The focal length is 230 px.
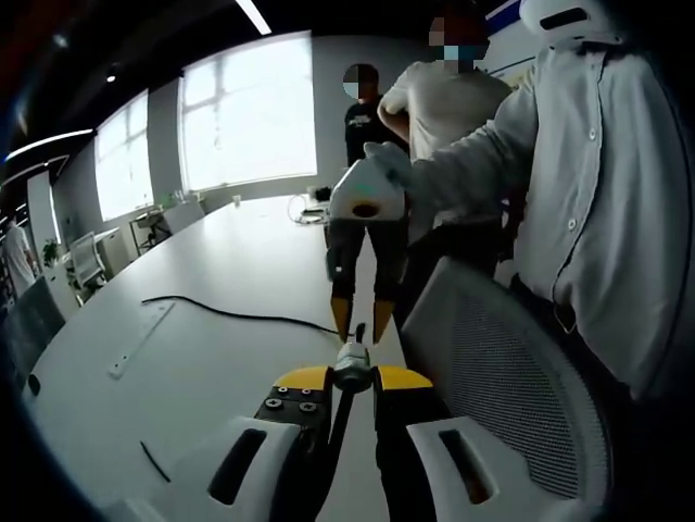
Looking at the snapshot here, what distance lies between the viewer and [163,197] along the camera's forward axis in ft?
7.18

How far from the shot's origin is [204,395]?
265mm

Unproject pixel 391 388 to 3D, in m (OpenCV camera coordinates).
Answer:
(0.017, 0.053, 0.086)

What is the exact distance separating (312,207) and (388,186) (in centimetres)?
124.7

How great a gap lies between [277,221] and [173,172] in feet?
7.49

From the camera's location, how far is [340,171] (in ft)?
7.27

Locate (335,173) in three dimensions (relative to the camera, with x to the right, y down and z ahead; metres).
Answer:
(-0.168, -0.915, 2.225)

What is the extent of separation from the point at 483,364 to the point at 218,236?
3.766 feet

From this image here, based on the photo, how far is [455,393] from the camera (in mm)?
243

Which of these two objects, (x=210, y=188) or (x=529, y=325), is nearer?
(x=529, y=325)

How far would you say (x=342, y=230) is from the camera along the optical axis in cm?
25.2

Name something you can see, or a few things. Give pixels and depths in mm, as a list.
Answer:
- gland (350, 371): 110 mm

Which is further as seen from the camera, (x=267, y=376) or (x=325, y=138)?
(x=325, y=138)

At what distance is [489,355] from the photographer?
0.22 metres

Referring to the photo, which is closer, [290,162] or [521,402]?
[521,402]

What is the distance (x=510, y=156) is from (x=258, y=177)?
2463 mm

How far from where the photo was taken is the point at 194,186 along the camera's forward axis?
7.365 ft

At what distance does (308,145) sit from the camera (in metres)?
2.13
